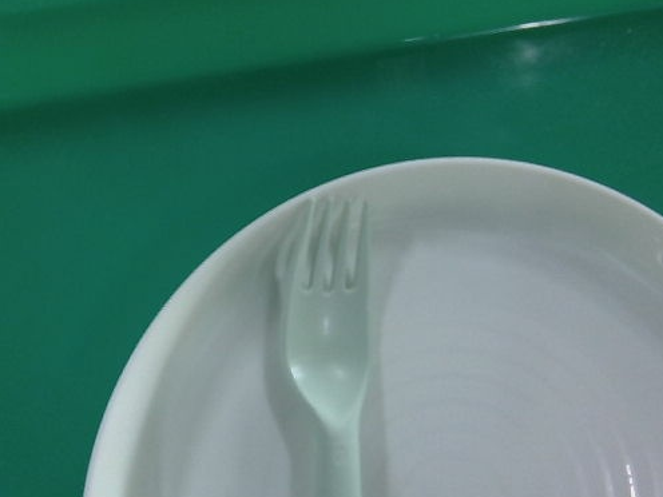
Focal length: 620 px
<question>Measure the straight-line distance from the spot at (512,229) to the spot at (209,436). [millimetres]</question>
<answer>Best guess: 100 millimetres.</answer>
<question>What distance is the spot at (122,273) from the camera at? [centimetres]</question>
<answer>16.8 centimetres.</answer>
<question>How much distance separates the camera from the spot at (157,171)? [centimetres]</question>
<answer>The spot at (157,171) sits about 17.3 centimetres away.</answer>
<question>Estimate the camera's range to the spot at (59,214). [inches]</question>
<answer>6.6 inches, roughly.</answer>
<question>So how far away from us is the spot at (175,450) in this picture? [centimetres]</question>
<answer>I'd say 15.8 centimetres.</answer>
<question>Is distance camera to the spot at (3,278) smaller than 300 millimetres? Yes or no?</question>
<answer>Yes</answer>
